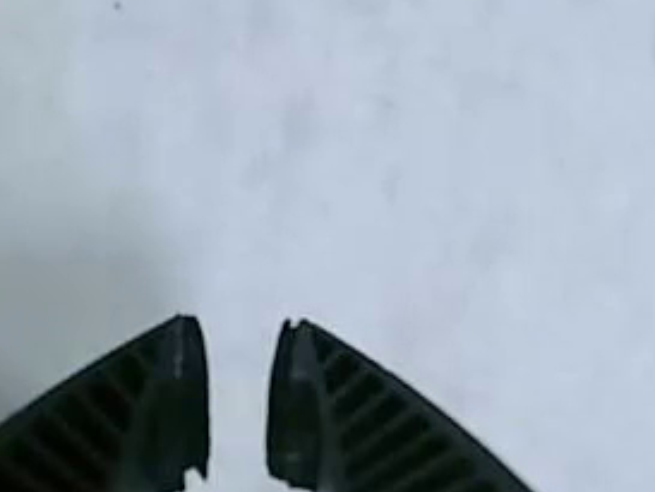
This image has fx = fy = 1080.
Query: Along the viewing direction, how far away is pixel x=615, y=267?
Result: 193 millimeters
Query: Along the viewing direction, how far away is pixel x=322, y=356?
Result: 130 millimeters
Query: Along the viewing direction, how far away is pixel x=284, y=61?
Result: 169 millimeters
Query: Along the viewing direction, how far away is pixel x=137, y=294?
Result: 159 millimeters
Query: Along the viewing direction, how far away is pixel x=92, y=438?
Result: 118 millimeters
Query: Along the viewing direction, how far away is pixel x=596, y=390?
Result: 191 millimeters
